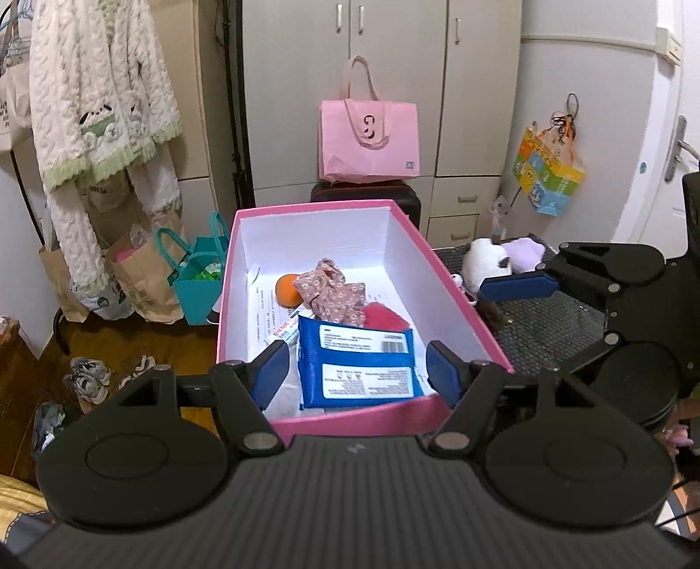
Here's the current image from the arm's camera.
Operator: Where in the image can you see a pink box?
Robot: [455, 302]
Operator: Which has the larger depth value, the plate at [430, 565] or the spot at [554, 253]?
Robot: I don't see any plate in this image.
Operator: Depth check: which is nearer the camera, the spot at [509, 215] or the spot at [358, 466]?
Robot: The spot at [358, 466]
Operator: What distance is there between the spot at [299, 244] and the spot at [333, 353]? Answer in mm.
Robot: ~194 mm
